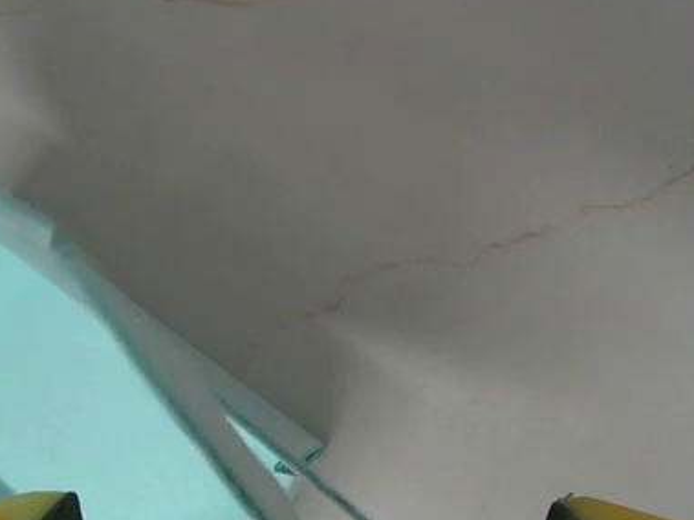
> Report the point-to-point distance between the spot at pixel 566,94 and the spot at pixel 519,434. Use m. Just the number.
0.102
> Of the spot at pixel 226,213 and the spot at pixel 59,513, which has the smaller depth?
spot at pixel 59,513
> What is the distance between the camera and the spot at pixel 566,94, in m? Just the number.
0.219
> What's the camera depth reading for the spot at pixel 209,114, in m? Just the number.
0.247
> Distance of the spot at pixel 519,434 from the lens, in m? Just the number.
0.212
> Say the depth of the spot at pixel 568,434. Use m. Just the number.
0.209
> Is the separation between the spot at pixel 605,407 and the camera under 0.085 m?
no
